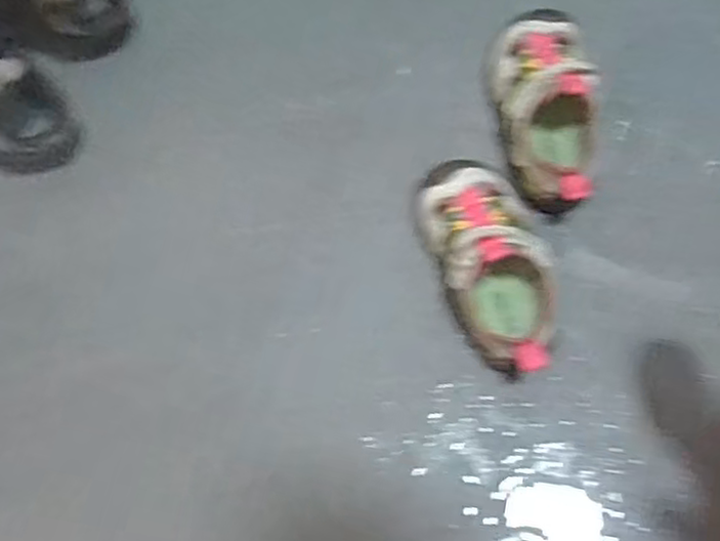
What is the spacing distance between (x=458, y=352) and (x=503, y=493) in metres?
0.103

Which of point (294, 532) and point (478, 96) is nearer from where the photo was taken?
point (294, 532)

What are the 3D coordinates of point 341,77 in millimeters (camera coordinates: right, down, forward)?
(-13, -154, 613)

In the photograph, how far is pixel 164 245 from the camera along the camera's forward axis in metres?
0.586

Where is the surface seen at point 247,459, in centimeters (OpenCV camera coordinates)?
(-7.7, 13.2, 52.7)

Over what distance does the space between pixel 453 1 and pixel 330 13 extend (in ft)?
0.341

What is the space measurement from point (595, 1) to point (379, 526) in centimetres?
44.9

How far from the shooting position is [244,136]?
23.47 inches

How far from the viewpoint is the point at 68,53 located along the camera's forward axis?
621 millimetres

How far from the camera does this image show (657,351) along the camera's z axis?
512 mm

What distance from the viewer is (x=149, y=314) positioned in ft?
1.879

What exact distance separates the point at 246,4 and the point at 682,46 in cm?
35.3

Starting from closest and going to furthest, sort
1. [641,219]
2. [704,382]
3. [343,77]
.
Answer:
[704,382]
[641,219]
[343,77]

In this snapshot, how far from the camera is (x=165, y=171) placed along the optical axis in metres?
0.598

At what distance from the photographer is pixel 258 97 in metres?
0.605

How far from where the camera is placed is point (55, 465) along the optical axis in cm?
54.8

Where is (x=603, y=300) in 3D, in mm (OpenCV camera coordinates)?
(180, 22, 536)

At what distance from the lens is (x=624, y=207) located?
55.8 cm

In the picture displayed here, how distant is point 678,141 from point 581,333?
0.172 meters

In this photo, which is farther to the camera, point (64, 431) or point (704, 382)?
point (64, 431)

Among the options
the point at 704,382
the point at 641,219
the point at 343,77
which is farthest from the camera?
the point at 343,77

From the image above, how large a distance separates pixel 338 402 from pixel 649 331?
22.9 cm

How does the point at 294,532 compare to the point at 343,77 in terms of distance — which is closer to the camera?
the point at 294,532
